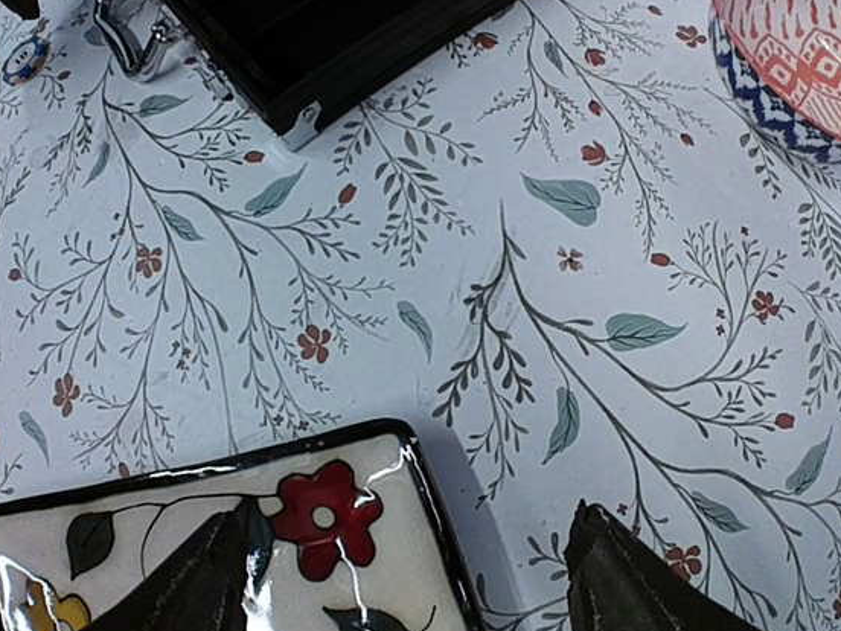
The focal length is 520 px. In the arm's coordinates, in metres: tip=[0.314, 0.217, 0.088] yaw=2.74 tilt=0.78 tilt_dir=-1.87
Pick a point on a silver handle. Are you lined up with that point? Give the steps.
Silver handle: at (139, 63)
Spot straight below the gripper: (427, 503)
Offset right in the picture ≈ -0.142 m
Offset up in the picture ≈ 0.202 m
Picture right, in the arm's axes = (cos(yaw), sin(yaw)) = (cos(2.74), sin(2.74)) = (-0.920, 0.391)
Picture up, in the arm's axes = (-sin(yaw), cos(yaw)) = (-0.391, -0.920)
Move = offset right × picture right + offset up × picture up = -0.142 × (-0.920, 0.391) + 0.202 × (-0.391, -0.920) = (0.052, -0.241) m
Goal = tip + move = (0.314, 0.217) + (0.052, -0.241) = (0.366, -0.024) m
Distance to move = √(0.052² + (-0.241)²) = 0.247 m
Lined up (within 0.02 m)? 0.247 ≥ 0.02, so no
